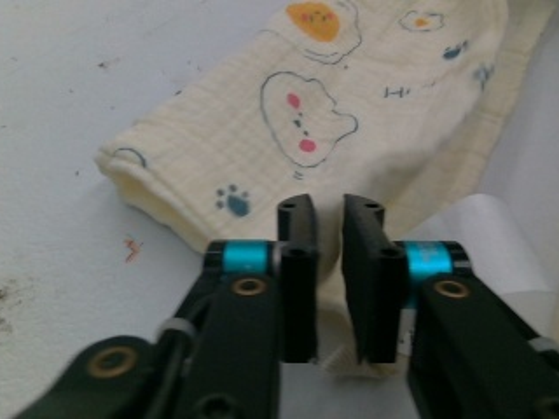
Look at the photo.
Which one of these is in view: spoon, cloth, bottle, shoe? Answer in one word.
Cloth
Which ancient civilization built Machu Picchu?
The Inca
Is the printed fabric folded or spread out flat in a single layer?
It is folded over, with layers visible along its left edge.
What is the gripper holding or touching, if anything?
The gripper seems to have part of a cream cloth with printed drawings between its jaws.
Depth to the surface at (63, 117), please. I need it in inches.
8.0 in.
